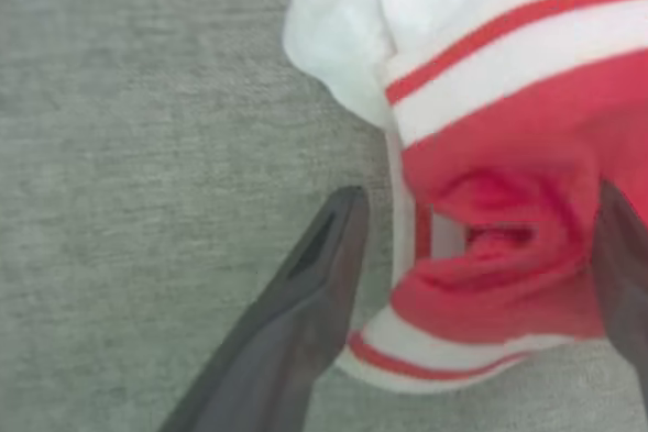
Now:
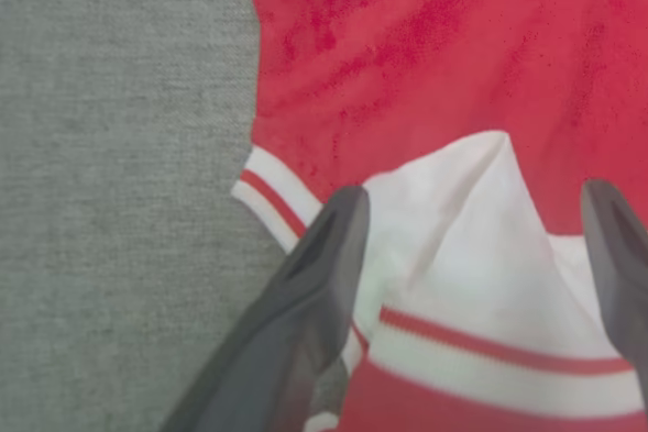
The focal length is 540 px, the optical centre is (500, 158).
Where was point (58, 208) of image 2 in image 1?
[10, 229]
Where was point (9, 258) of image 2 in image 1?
out of view
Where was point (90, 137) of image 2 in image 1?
[35, 118]
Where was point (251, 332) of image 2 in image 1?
on the gripper
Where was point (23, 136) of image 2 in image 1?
out of view
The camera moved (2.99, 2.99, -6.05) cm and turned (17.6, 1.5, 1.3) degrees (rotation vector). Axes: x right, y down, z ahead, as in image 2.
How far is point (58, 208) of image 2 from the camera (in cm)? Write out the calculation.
Match in image 1: (10, 229)
Lens distortion: too large to triangulate
Depth ≈ 14.7 cm
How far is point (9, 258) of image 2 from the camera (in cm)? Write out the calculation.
Match in image 1: out of view, so can't triangulate
Depth ≈ 14.1 cm
